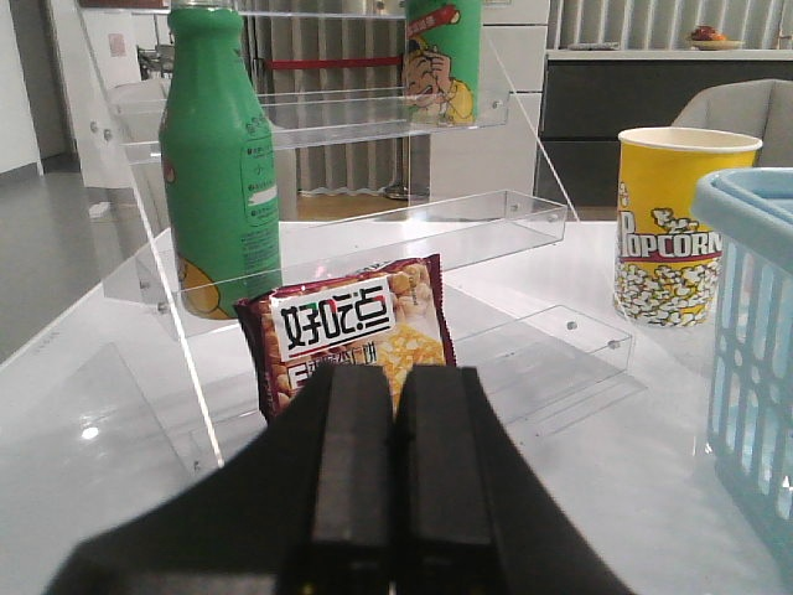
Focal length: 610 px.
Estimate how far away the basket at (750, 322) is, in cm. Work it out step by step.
Physical size: about 20.3 cm
Opposite edges: (742, 169), (742, 510)
Apparent size = 510 - 169 = 341 px
Distance from the camera = focal length * physical size / apparent size = 610 * 20.3 / 341 = 36.3 cm
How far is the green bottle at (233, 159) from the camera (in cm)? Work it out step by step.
Physical size: about 6.3 cm
Opposite edges: (163, 167), (274, 155)
Apparent size = sqrt((274 - 163)^2 + (167 - 155)^2) = 112 px
Distance from the camera = focal length * physical size / apparent size = 610 * 6.3 / 112 = 34.3 cm
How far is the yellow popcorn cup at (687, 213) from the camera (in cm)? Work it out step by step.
Physical size: about 19.6 cm
Opposite edges: (684, 327), (690, 127)
Apparent size = sqrt((690 - 684)^2 + (327 - 127)^2) = 200 px
Distance from the camera = focal length * physical size / apparent size = 610 * 19.6 / 200 = 59.8 cm
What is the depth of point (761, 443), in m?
0.335
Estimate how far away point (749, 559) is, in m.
0.329
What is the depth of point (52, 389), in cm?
49.2
